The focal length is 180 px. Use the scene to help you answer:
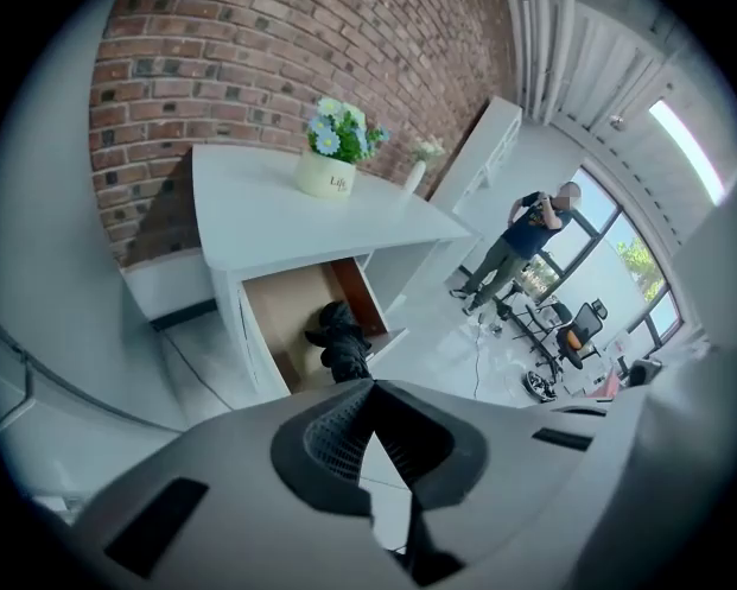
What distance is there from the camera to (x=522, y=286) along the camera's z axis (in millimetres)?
2359

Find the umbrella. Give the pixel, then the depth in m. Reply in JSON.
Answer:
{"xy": [340, 341], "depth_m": 0.283}

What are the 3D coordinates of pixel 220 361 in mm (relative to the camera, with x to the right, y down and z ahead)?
(-647, 292, 631)

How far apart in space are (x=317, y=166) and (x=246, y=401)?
0.833 meters

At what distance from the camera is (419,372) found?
1059 mm

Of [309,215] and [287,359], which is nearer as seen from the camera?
[309,215]

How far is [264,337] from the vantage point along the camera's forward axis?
34.8 cm

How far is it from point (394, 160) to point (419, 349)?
1265 millimetres

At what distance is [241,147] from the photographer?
1.334 ft

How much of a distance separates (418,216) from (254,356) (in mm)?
673

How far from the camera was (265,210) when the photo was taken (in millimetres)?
216

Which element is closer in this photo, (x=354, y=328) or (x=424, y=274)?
(x=354, y=328)

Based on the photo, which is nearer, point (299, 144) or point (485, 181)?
point (299, 144)

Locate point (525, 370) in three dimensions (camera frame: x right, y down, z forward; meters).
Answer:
(1.793, 0.881, 1.583)

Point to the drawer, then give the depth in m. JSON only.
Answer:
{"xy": [281, 318], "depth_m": 0.391}

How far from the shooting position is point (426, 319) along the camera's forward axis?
144.9cm

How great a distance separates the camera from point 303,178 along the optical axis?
0.971ft

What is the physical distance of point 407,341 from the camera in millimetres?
1199

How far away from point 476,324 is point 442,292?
20.60 inches
